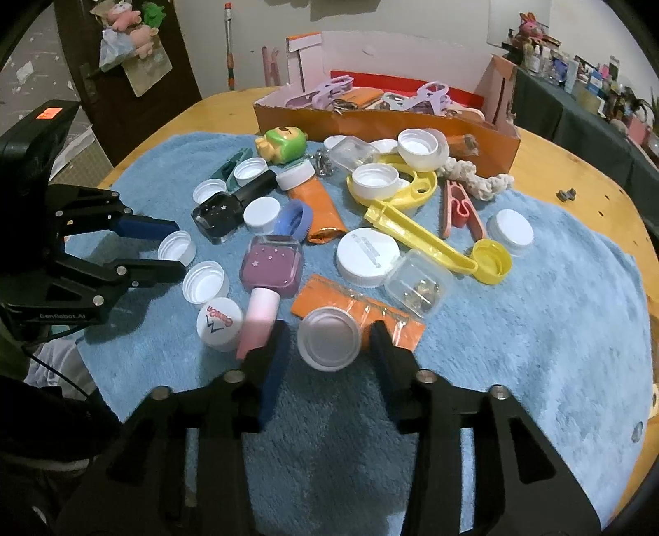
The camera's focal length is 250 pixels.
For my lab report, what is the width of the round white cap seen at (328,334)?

1.2 inches.

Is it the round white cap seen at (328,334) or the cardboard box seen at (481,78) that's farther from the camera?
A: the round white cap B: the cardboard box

B

